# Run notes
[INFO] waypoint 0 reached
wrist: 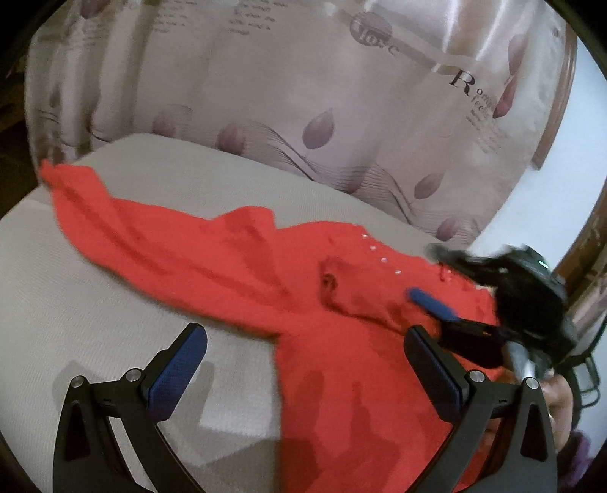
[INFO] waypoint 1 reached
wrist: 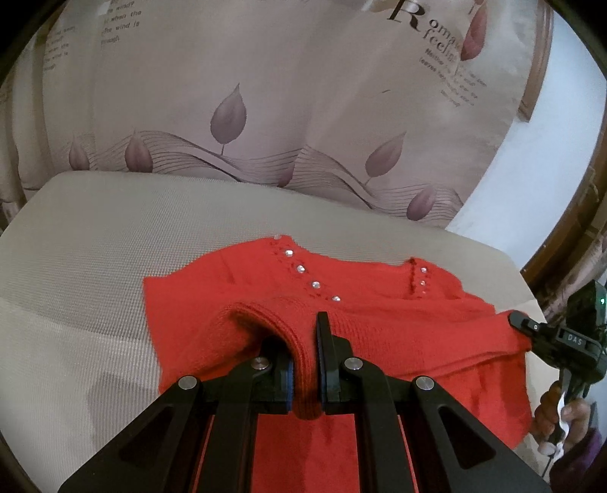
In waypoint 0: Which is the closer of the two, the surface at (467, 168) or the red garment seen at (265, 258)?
red garment seen at (265, 258)

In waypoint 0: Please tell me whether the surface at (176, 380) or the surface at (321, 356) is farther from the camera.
surface at (321, 356)

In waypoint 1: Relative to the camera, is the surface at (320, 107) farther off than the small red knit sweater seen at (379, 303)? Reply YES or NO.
YES

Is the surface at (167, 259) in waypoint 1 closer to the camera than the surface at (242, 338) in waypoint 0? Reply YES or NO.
NO

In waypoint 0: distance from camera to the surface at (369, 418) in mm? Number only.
137

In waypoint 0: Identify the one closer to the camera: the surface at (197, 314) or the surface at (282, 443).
surface at (282, 443)

